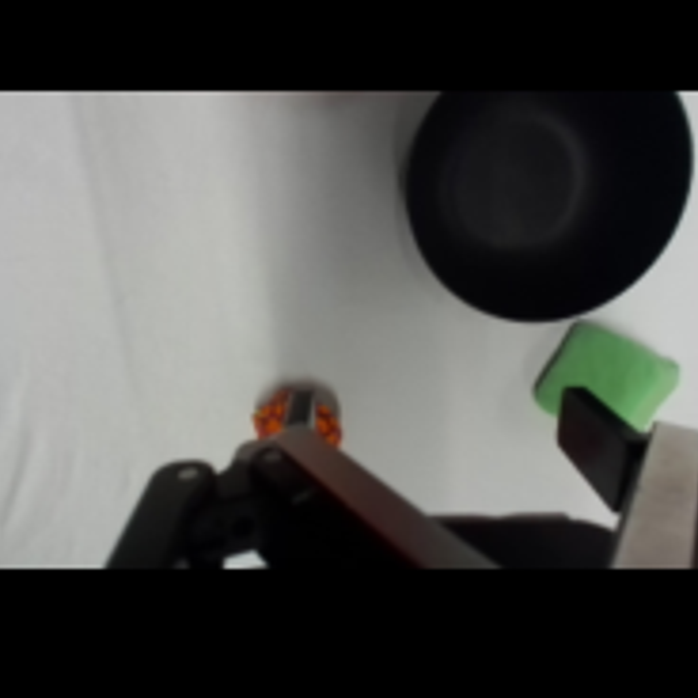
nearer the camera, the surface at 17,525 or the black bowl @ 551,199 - The black bowl @ 551,199.
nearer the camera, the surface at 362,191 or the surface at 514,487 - The surface at 362,191.
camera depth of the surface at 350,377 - 38.7 cm.
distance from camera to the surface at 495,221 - 34.2 cm.
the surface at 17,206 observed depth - 34.0 cm.
